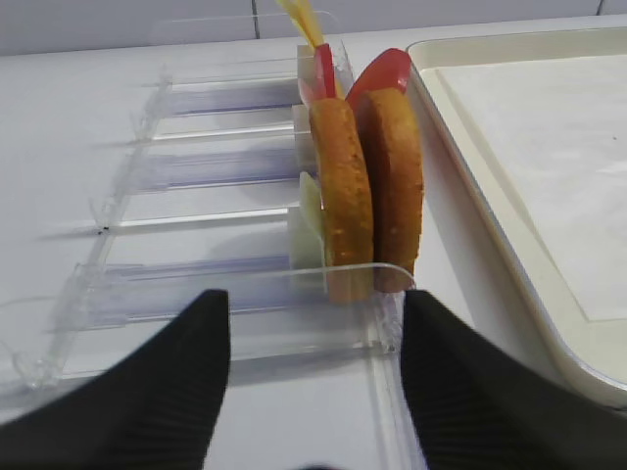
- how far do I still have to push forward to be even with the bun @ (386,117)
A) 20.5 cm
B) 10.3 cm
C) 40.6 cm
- B
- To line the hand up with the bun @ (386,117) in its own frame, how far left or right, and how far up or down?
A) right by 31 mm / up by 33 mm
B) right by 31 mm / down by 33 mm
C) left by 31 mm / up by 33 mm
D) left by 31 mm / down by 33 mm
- A
